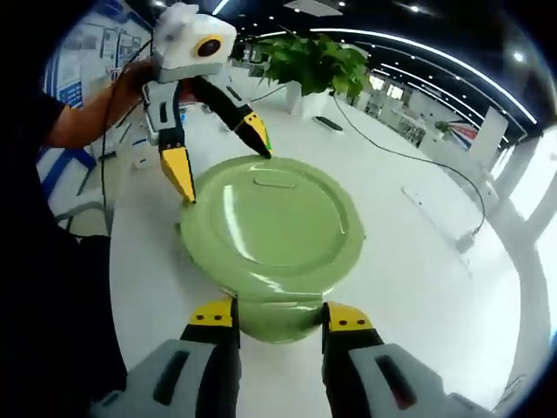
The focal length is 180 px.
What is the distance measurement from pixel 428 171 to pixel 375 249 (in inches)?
24.44

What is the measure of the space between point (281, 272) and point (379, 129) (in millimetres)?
967

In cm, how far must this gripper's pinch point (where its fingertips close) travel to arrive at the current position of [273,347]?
7.4

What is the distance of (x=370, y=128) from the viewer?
751mm

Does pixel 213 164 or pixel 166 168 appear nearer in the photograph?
pixel 166 168

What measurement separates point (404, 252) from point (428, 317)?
117 millimetres

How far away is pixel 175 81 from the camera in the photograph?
0.12 meters

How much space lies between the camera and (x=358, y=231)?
15.3 centimetres

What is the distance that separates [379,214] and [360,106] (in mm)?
4680

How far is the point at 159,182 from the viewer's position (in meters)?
0.25

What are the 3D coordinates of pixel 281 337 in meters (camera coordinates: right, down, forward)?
(-0.005, 0.074, 0.092)

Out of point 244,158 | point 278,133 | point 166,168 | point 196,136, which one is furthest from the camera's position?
point 278,133

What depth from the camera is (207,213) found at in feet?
0.45

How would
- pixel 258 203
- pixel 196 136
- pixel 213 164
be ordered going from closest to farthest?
pixel 258 203, pixel 213 164, pixel 196 136

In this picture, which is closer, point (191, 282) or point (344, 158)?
point (191, 282)

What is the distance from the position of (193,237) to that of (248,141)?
13.2 cm

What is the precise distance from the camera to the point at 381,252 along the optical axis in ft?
0.81

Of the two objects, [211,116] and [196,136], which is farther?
[211,116]

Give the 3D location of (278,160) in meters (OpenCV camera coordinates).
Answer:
(-0.012, -0.060, 0.203)

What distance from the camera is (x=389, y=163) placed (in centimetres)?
49.6

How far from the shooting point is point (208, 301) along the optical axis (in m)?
0.15

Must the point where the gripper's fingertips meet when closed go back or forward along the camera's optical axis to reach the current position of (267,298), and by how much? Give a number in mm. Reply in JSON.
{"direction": "back", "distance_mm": 27}

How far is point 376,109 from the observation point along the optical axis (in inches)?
141.34

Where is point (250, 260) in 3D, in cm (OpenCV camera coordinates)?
(-2.6, 3.1, 11.8)

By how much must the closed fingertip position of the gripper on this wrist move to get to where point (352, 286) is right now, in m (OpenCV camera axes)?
(0.064, 0.032, 0.072)

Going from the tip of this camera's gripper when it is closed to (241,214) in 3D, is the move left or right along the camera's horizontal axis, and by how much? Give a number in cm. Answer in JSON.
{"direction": "left", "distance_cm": 5.1}

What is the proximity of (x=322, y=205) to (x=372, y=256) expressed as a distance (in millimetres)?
127
